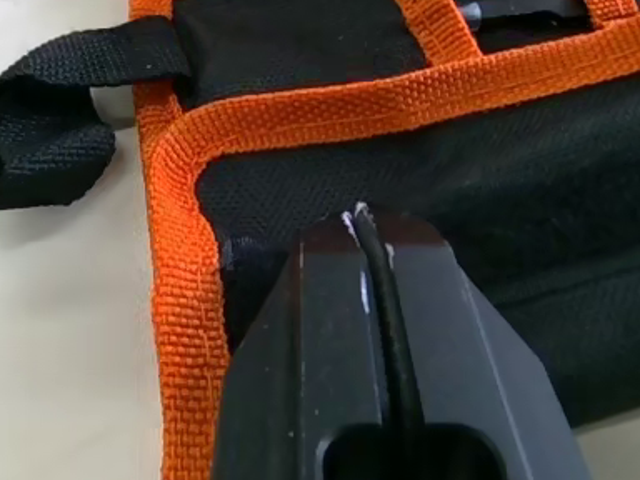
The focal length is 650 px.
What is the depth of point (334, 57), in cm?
12.8
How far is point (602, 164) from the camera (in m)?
0.100
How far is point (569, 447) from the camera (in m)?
0.059
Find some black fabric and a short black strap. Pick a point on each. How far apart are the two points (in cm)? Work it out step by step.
Black fabric: pixel (639, 214), depth: about 9.8 cm
Short black strap: pixel (35, 145), depth: about 10.9 cm
Difference across the image: about 9.6 cm
Depth difference = 10.9 - 9.8 = 1.1 cm
Total distance = sqrt(difference across the image^2 + depth difference^2) = sqrt(9.6^2 + 1.1^2) = 9.7 cm
